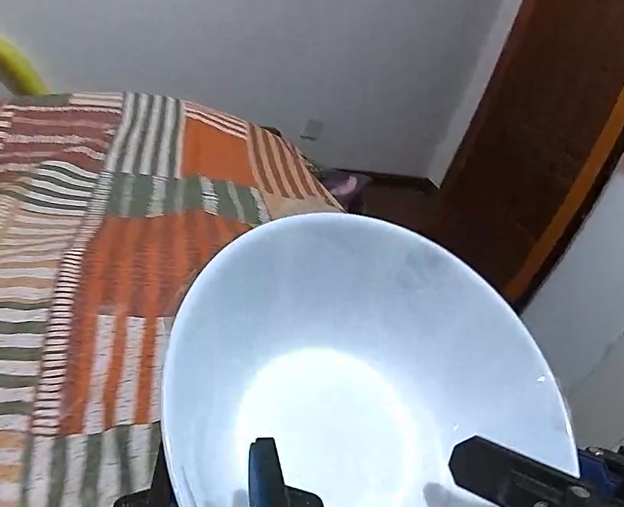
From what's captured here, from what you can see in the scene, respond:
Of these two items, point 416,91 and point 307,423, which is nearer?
point 307,423

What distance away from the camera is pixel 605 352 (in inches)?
31.97

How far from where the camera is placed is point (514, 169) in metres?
1.993

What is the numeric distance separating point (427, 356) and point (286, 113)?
1.723 metres

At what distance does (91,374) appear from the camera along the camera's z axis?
296 mm

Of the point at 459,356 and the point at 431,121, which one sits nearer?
the point at 459,356

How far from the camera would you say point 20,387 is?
26.9cm

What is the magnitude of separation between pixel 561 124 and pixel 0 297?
2.054m

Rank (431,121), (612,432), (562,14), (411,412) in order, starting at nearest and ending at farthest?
(411,412), (612,432), (562,14), (431,121)

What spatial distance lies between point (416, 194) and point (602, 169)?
1.364 metres

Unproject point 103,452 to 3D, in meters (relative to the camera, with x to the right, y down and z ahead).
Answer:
(-0.126, 0.121, 0.250)

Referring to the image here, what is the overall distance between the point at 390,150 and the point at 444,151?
1.121ft

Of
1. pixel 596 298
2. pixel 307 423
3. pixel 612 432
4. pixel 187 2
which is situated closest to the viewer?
pixel 307 423

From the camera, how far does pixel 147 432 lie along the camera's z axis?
0.846ft

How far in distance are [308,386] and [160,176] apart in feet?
1.662

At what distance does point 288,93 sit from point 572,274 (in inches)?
46.05

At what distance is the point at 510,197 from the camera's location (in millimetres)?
2011

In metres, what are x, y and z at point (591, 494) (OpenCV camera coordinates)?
(0.086, 0.064, 0.108)

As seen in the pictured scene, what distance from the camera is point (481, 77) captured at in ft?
6.948

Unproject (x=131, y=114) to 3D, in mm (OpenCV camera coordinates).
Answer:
(-271, -228, 684)

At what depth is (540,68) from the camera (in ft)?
6.011

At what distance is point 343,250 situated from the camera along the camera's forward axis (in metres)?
0.160

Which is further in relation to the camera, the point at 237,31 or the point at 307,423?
the point at 237,31
